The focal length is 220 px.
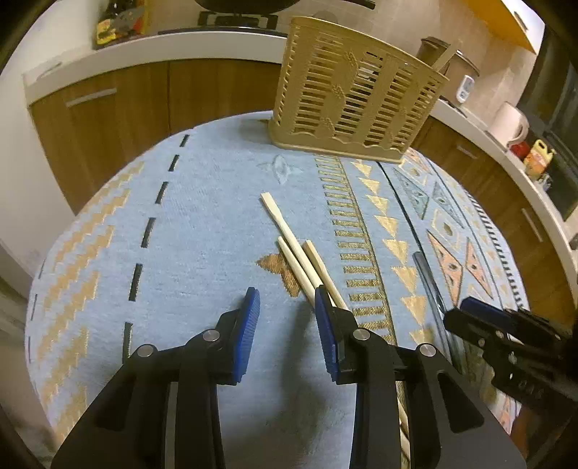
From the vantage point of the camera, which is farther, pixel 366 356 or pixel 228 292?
pixel 228 292

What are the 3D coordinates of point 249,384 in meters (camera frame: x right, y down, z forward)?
(-0.021, 0.078, 0.101)

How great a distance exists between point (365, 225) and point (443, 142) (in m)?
0.530

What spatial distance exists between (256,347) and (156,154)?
20.3 cm

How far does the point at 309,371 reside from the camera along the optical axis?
0.363 feet

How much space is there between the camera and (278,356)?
113 millimetres

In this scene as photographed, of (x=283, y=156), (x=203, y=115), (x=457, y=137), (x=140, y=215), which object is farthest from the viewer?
(x=457, y=137)

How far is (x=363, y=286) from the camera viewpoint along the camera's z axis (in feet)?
0.491

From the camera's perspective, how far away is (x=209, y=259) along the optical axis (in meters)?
0.138

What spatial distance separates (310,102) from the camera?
0.616 feet

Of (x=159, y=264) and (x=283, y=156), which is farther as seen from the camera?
(x=283, y=156)

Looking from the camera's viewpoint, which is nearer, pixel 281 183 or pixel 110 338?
pixel 110 338

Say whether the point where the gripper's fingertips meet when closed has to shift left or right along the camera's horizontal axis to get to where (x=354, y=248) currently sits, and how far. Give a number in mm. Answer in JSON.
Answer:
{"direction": "right", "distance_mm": 51}

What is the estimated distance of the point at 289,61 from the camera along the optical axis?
0.514 ft

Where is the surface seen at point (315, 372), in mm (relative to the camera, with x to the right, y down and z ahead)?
(16, 76, 111)

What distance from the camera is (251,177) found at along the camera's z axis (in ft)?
0.624

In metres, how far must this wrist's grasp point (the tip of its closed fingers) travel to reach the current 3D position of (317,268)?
0.032

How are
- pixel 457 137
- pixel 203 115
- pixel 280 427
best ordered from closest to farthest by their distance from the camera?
pixel 280 427 → pixel 203 115 → pixel 457 137

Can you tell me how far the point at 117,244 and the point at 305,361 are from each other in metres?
0.150

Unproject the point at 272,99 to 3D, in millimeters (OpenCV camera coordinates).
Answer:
(-30, -260, 353)

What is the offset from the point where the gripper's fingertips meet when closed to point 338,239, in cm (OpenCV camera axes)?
(3.9, -3.5, 3.9)

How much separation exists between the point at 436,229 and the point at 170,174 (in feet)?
0.909

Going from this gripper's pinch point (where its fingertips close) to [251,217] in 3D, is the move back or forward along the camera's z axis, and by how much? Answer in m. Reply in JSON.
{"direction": "forward", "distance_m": 0.034}

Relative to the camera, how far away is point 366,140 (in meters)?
0.230

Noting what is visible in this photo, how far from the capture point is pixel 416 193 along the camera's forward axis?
0.238 metres

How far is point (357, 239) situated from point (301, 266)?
2.20 inches

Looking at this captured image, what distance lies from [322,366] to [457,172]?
77.9cm
